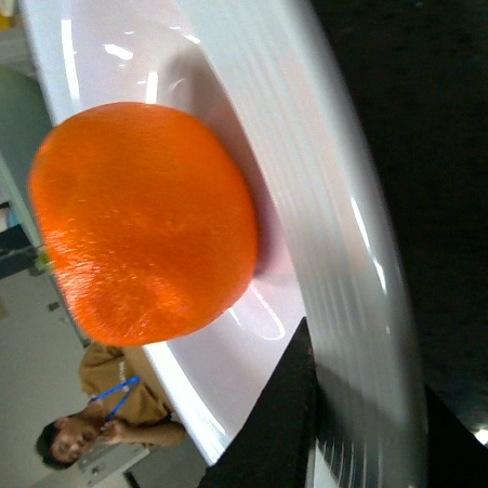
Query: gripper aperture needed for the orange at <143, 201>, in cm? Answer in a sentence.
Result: A gripper closing on the orange at <143, 201> needs an opening of about 5.7 cm.
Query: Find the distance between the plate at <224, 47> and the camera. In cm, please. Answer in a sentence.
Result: Relative to the camera, the plate at <224, 47> sits at a depth of 6.5 cm.
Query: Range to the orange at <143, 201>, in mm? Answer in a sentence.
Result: In this image, the depth of the orange at <143, 201> is roughly 113 mm.
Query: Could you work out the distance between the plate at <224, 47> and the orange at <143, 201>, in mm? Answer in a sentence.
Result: The segment joining the plate at <224, 47> and the orange at <143, 201> has a length of 59 mm.
